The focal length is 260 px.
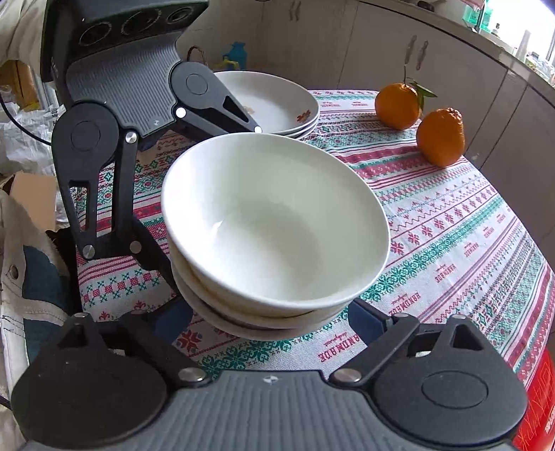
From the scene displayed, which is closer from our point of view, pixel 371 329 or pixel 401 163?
pixel 371 329

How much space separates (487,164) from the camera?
748 millimetres

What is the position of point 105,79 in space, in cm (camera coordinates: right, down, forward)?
(-9.9, -8.7, 11.2)

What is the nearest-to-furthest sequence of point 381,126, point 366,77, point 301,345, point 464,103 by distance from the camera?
point 301,345 < point 381,126 < point 464,103 < point 366,77

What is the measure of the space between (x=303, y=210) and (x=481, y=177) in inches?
16.74

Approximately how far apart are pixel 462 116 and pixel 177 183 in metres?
1.08

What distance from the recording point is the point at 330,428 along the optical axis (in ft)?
0.12

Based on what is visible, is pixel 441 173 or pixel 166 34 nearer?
pixel 166 34

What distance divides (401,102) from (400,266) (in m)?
0.28

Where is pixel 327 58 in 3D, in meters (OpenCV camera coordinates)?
(0.277, -0.918, 1.226)

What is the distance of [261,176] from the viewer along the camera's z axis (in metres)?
0.15

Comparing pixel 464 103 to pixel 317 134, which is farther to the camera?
pixel 464 103

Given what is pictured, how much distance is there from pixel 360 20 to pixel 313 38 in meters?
0.36

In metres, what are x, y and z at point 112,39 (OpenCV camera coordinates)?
(-0.085, -0.099, 0.091)

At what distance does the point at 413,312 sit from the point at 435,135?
266mm

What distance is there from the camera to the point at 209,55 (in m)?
1.52

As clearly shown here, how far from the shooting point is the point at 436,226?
26.8 centimetres

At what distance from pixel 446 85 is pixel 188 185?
1091mm

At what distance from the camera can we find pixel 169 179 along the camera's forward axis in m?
0.11

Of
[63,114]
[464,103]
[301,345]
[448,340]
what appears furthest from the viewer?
[464,103]

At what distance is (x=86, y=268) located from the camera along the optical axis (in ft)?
0.58

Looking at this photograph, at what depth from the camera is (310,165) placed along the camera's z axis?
0.491 feet

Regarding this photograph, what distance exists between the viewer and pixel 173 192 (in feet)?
0.35
